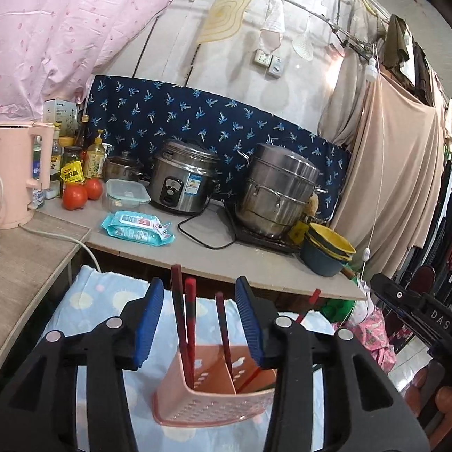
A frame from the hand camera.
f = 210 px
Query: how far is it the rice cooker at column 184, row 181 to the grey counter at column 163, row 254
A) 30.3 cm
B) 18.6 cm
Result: A)
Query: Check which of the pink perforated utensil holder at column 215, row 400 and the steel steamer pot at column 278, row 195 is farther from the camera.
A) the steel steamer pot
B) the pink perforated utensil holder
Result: A)
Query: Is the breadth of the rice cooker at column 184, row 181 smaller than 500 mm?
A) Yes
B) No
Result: A)
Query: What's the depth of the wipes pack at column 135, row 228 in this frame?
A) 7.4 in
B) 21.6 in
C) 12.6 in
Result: B)
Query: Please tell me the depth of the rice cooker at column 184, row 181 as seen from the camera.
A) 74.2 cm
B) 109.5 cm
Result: A)
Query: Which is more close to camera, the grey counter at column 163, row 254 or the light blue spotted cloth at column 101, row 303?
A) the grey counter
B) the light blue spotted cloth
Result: B)
